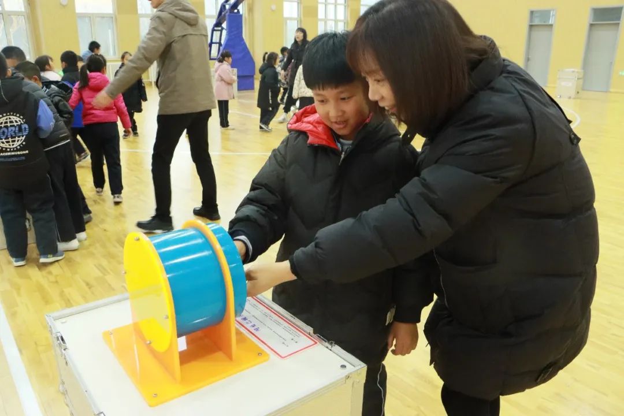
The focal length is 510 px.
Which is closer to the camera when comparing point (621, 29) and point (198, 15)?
point (198, 15)

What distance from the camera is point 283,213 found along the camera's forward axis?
129cm

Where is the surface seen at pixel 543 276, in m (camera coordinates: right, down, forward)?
(0.46, 0.14, 1.02)

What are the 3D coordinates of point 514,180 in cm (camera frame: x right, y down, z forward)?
(37, -5, 93)

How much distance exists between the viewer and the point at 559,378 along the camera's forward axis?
2.13 meters

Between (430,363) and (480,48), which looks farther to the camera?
(430,363)

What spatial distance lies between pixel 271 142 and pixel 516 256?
20.4 feet

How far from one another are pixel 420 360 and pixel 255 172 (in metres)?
3.43

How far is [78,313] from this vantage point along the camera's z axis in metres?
1.10

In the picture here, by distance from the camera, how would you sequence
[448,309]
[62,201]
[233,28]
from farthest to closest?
[233,28] > [62,201] > [448,309]

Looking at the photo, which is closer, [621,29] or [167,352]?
[167,352]

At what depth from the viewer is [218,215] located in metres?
3.88

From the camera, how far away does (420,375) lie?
7.06ft

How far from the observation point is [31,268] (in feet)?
10.2

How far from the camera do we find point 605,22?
13945mm

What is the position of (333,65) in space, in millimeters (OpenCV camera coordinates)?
(47, -318, 1142)

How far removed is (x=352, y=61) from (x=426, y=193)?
0.97ft

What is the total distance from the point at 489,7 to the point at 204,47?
599 inches

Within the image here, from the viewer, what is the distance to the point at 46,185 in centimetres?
309

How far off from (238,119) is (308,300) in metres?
8.18

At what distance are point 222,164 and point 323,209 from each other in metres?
4.58

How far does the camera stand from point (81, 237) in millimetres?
3471

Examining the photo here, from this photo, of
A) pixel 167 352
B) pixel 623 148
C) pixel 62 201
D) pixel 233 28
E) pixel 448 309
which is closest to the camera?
pixel 167 352
